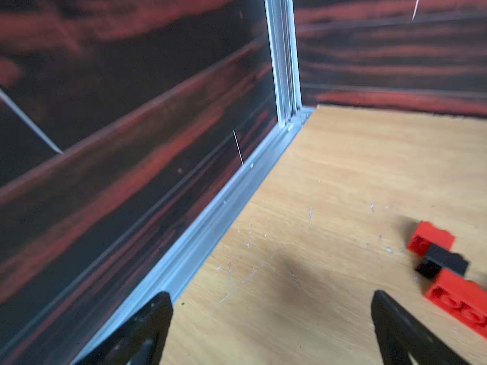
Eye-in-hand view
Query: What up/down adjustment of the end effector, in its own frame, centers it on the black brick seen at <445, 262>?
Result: Shift 0.058 m down.
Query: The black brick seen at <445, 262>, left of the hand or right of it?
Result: Going by the photo, right.
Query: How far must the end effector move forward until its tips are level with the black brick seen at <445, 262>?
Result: Approximately 0.076 m.
